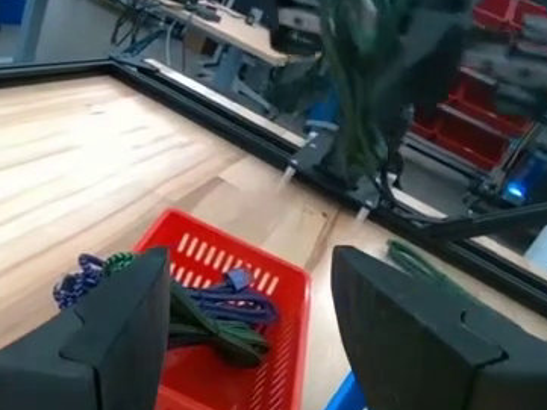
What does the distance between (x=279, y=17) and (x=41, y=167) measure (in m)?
0.247

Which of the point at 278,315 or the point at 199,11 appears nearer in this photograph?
the point at 278,315

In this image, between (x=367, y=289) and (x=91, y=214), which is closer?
(x=367, y=289)

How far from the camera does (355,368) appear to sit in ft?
0.320

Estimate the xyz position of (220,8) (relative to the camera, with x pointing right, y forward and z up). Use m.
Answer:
(-0.248, 2.225, 0.912)

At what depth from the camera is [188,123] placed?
67.2cm

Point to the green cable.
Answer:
(365,38)

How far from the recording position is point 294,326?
0.301 m

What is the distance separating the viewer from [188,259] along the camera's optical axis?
1.095 ft

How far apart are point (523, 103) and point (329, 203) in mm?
346

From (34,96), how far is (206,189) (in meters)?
0.232

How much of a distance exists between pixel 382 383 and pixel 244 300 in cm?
23.5

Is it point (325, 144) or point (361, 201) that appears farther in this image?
point (325, 144)

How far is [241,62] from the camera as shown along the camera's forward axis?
214.1 centimetres

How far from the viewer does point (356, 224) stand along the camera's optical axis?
0.623 metres

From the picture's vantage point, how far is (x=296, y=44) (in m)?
0.352

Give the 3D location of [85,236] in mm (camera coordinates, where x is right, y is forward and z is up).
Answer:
(-147, 368, -25)

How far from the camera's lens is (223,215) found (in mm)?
497
